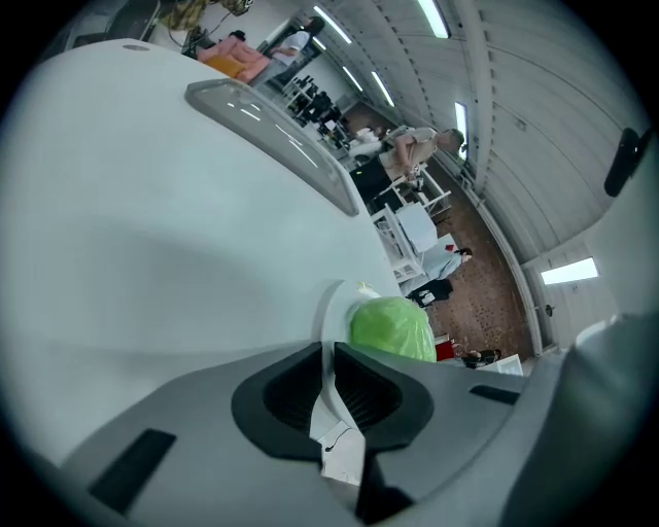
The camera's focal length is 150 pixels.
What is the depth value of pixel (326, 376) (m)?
0.102 meters
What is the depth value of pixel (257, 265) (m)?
0.105 meters
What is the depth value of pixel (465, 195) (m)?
2.855 meters
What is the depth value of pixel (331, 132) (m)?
2.757 meters
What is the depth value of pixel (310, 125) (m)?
2.702 meters
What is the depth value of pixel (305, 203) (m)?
0.194 meters
